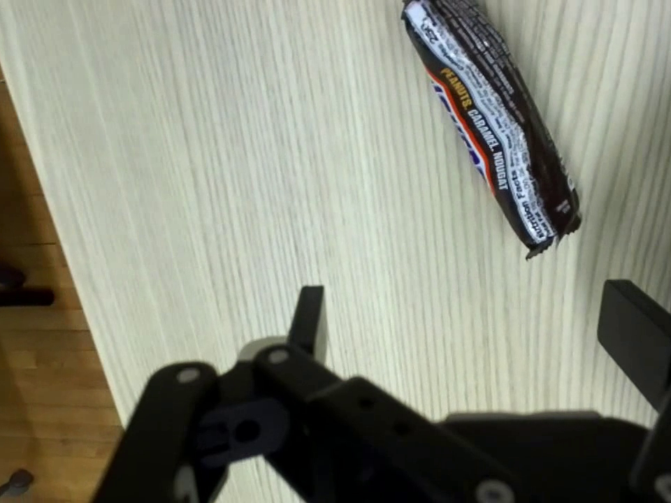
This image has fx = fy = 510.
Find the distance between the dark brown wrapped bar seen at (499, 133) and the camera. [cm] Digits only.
21.2
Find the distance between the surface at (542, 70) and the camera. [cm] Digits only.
21.8
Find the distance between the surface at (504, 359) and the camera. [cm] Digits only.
27.2
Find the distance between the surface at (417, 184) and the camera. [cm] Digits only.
25.0
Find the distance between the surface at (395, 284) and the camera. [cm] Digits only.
27.3
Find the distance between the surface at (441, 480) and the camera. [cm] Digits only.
7.1
